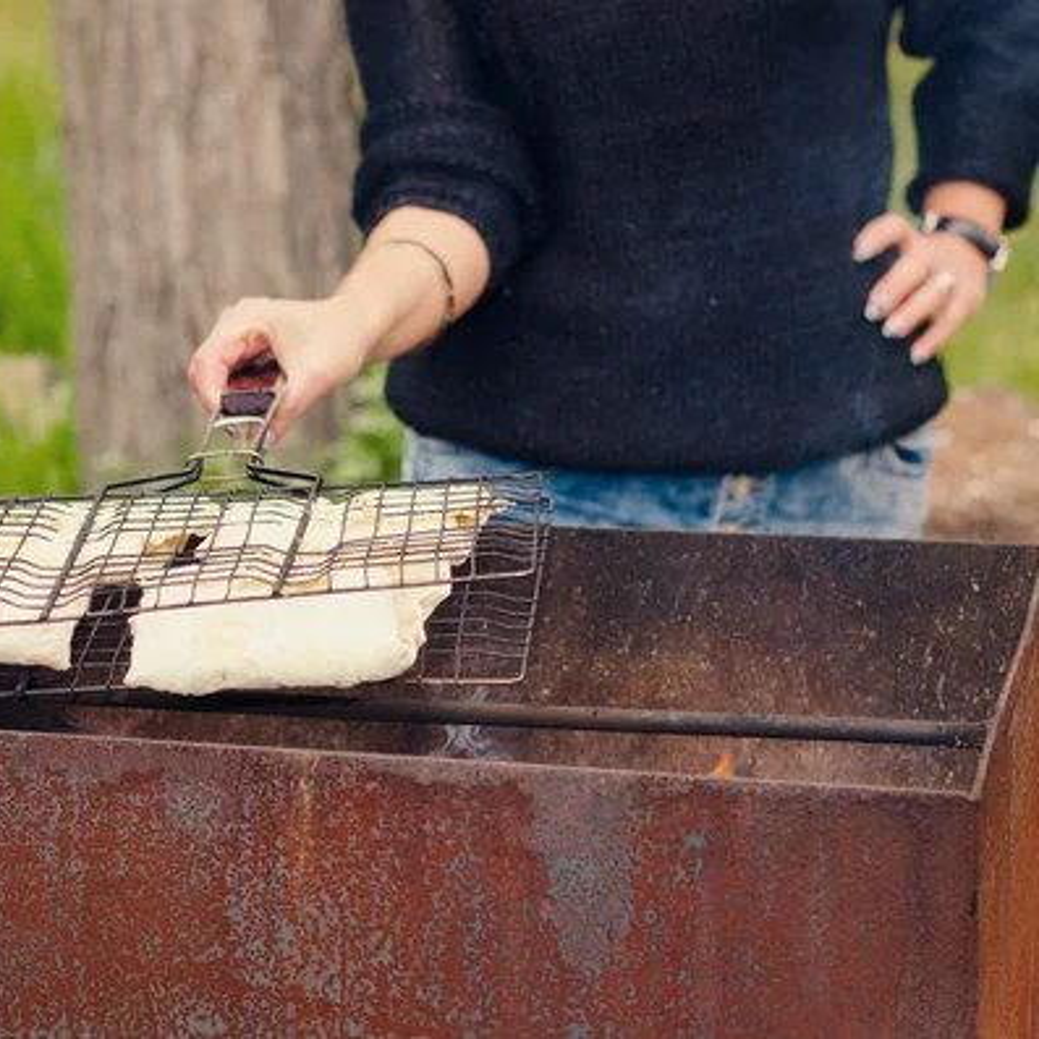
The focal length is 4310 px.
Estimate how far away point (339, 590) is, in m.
2.04
